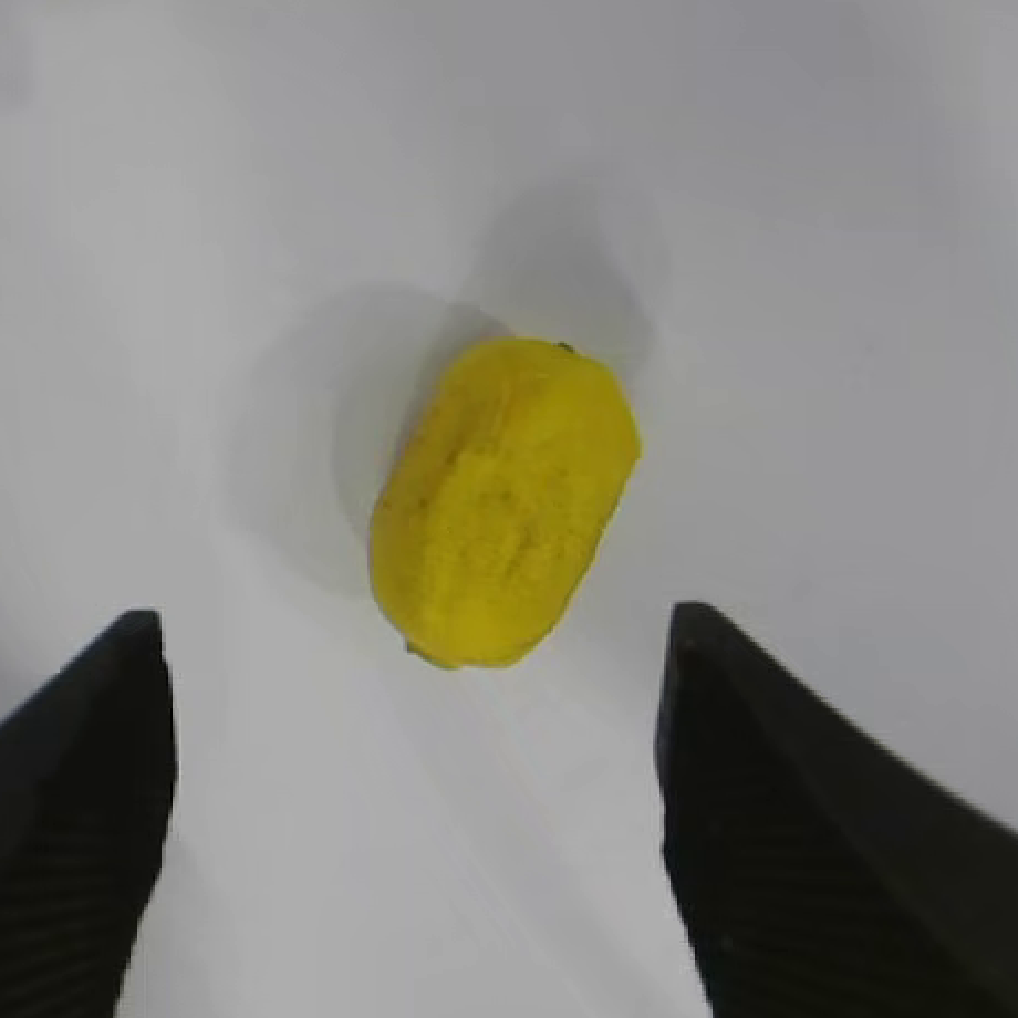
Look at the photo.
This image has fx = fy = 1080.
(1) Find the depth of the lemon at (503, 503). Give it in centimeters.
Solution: about 21.3 cm
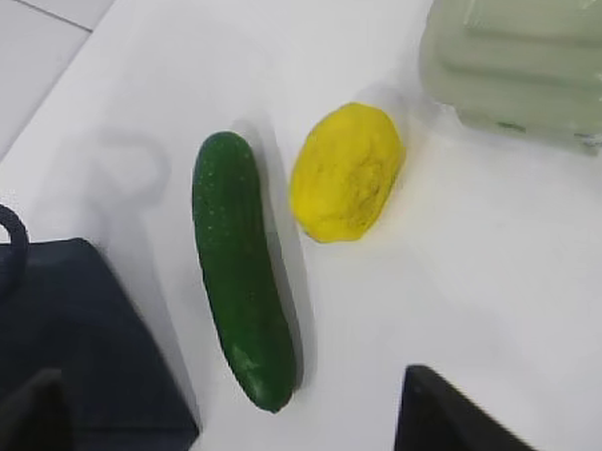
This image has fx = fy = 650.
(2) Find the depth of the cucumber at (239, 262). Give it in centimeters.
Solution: about 35.9 cm
